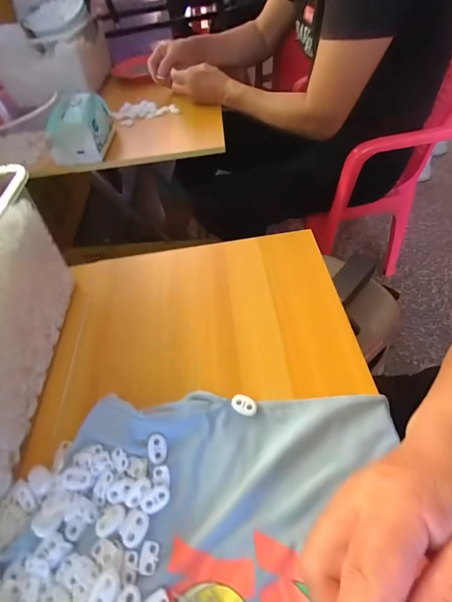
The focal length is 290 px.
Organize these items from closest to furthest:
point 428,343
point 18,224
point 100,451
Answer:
point 100,451
point 18,224
point 428,343

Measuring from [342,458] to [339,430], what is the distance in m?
0.021

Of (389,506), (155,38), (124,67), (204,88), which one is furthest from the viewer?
(155,38)

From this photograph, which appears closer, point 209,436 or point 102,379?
point 209,436

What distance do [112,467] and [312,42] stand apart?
0.771 meters

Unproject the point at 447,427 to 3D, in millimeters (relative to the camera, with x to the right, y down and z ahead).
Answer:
(130, 74, 172)

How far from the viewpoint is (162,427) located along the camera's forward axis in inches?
9.82

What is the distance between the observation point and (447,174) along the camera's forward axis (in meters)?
1.304

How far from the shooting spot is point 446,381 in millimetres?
214

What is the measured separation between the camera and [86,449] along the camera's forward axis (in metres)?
0.249

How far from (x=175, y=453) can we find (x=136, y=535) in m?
0.058

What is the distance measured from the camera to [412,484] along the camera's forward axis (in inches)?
5.32

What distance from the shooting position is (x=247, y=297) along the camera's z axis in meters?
0.343

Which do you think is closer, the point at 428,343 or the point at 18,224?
the point at 18,224

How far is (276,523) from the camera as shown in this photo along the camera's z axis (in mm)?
211

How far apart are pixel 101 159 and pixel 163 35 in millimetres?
1890

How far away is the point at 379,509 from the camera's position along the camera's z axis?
132 mm

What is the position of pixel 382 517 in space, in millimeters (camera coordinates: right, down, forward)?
(69, 96, 129)

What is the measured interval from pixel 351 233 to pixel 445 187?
51.7cm

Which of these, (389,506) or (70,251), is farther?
(70,251)

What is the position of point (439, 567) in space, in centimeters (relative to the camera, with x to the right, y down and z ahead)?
(8.7, 10.9, 11.9)

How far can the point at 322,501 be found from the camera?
216 millimetres

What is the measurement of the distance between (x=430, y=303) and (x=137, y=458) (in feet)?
3.251
